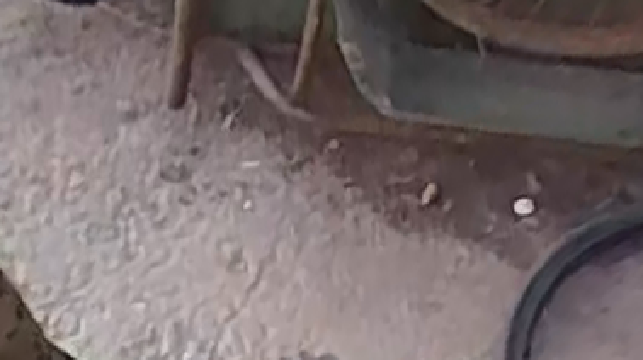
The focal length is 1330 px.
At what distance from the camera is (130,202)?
1.91 metres

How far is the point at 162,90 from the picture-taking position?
2.06 meters

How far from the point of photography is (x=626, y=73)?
1.91 meters

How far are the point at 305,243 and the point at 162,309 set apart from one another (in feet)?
0.69

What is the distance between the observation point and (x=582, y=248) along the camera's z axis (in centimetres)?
180.9

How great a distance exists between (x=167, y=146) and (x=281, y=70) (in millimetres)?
216

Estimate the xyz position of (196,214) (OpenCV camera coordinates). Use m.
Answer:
(-0.173, 0.049, 1.860)

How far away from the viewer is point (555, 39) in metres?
1.82

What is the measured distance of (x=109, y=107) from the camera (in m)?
2.07

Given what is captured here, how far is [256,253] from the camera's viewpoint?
1805 mm

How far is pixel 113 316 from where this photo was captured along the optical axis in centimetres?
174.6

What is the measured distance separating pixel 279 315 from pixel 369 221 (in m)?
0.20

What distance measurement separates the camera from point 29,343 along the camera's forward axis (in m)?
1.17

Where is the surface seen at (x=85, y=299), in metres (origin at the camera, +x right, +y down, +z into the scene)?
(-0.312, 0.159, 1.780)

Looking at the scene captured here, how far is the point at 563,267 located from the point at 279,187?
0.42m

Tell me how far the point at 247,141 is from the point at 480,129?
14.19 inches

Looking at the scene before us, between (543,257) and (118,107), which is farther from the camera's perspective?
(118,107)

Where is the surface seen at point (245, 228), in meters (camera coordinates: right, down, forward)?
(-0.104, 0.067, 1.847)

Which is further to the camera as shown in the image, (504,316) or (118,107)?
(118,107)

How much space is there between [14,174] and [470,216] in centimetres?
64.8
